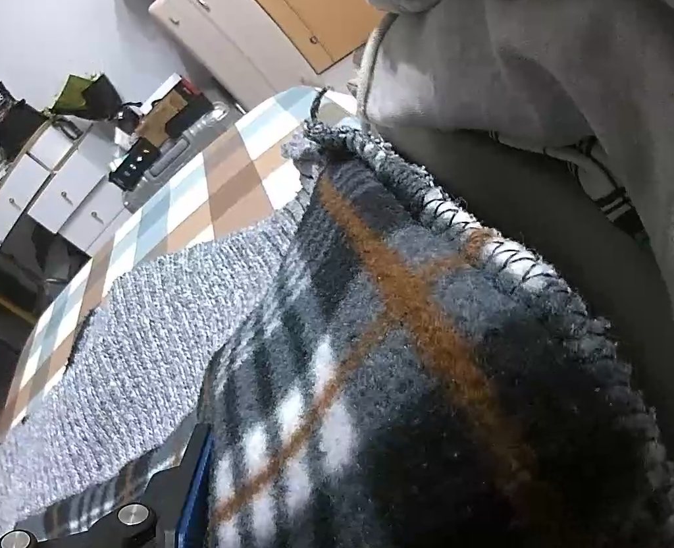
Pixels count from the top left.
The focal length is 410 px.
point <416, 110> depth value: 0.159 m.
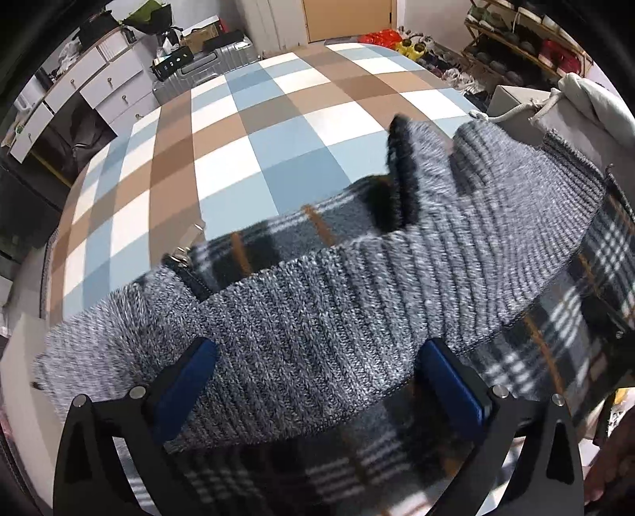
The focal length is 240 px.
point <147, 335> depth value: 0.099 m.
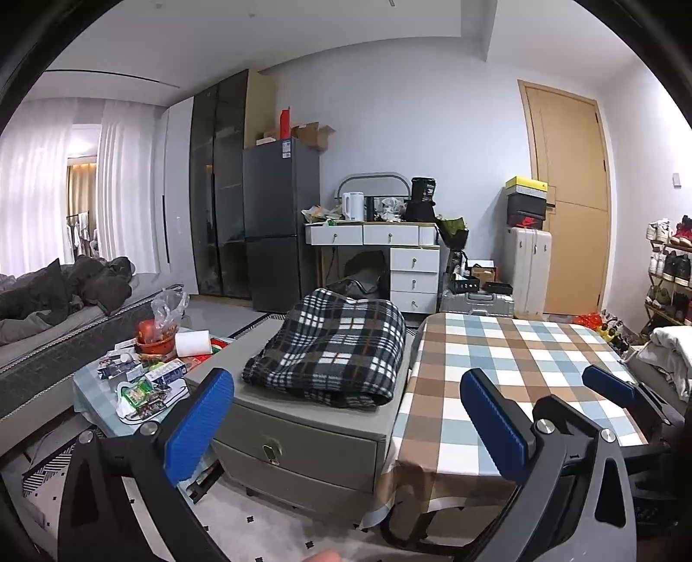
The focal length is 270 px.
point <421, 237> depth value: 1.506 m.
